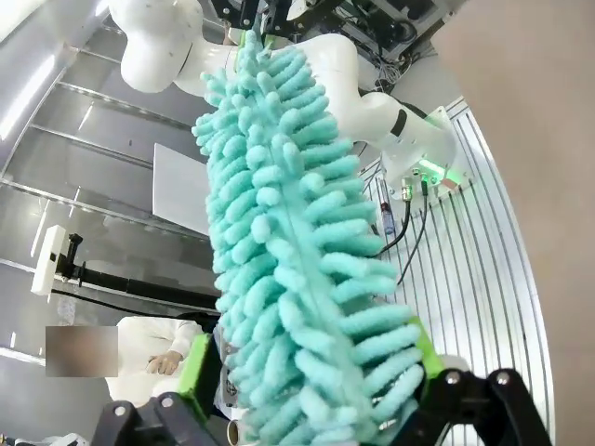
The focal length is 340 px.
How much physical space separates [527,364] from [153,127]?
352.6 cm

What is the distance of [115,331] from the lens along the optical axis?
1.150 meters

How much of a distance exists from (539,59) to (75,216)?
9.607 feet

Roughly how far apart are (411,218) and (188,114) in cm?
333.6

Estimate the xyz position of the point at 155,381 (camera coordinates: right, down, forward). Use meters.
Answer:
(-0.612, 0.657, 1.250)

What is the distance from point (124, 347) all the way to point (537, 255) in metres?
1.468

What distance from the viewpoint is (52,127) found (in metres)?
2.398

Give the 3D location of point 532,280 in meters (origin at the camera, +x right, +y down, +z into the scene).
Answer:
(0.437, 0.095, 0.512)

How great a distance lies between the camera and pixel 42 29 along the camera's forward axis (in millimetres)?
1941

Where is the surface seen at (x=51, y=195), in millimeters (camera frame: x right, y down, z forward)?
(-2021, -274, 2215)

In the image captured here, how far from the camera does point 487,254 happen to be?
60.9 cm

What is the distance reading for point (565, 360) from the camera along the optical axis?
31.5 cm

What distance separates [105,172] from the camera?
2629 mm

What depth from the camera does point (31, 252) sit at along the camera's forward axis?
1.942m

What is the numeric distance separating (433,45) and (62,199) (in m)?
2.783

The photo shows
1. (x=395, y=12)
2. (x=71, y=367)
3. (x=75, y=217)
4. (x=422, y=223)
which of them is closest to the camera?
(x=422, y=223)

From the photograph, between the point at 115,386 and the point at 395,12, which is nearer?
the point at 115,386

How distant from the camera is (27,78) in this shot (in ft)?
6.608

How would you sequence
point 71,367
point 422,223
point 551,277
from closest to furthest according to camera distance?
point 551,277, point 422,223, point 71,367

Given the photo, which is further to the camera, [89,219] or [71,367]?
[89,219]

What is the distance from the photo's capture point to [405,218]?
2.475 ft

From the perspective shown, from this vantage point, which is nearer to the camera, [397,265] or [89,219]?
[397,265]

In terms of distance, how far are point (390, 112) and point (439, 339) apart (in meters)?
0.487
